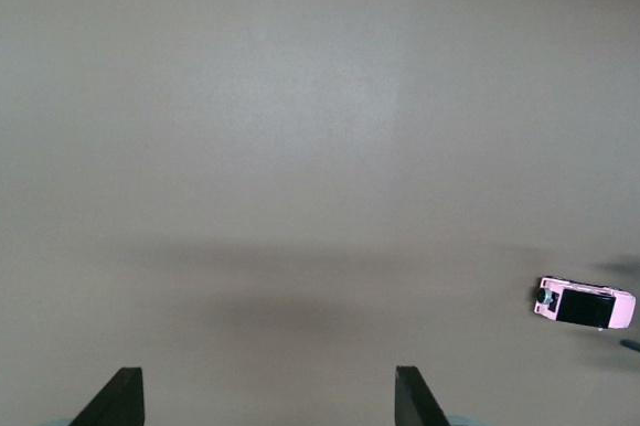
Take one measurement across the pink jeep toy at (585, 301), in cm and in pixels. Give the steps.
Physical size: about 5.1 cm
Endpoints: (581, 324), (588, 285)
Size in pixels = sqrt((588 - 581)^2 + (324 - 285)^2) = 40 px
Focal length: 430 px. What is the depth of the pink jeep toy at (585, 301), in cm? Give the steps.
Depth = focal length * physical size / size in pixels = 430 * 5.1 / 40 = 54.8 cm
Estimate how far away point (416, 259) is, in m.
0.570
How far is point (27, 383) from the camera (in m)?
0.592
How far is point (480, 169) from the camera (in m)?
0.555
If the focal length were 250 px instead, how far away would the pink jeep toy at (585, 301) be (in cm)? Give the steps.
Depth = focal length * physical size / size in pixels = 250 * 5.1 / 40 = 31.9 cm
